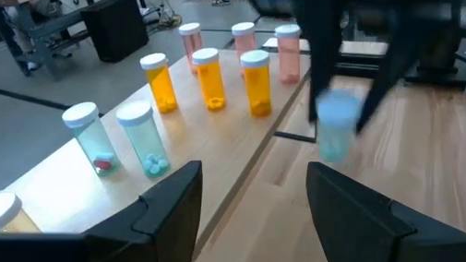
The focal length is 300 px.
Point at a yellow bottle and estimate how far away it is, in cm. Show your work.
Location: (256, 57)
Edge pixels: (254, 50), (258, 116)
Apparent size = √((258 − 254)² + (116 − 50)²) = 66 px
True size ≈ 6.5 cm
Distance = focal length × true size ÷ apparent size = 300 × 6.5 ÷ 66 = 29.5 cm
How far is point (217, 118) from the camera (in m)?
0.309
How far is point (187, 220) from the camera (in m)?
0.081
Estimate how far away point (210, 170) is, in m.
0.248
